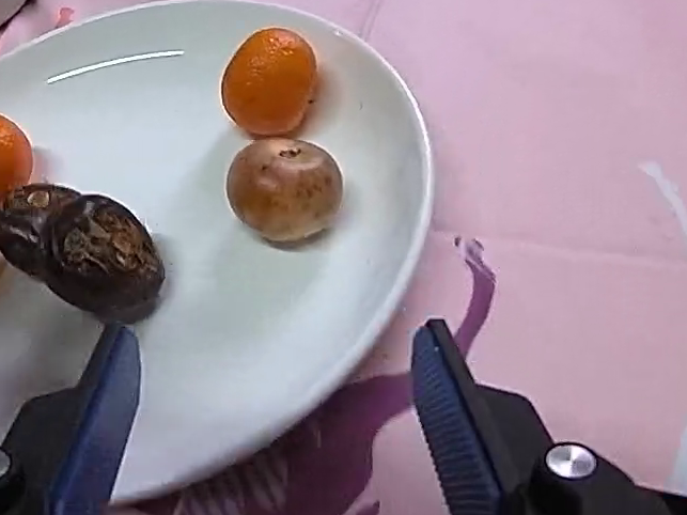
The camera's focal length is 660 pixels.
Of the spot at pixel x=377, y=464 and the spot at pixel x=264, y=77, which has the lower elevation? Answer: the spot at pixel x=377, y=464
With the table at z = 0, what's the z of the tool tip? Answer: 8.0 centimetres
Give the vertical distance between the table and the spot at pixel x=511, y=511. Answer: 11.1 centimetres
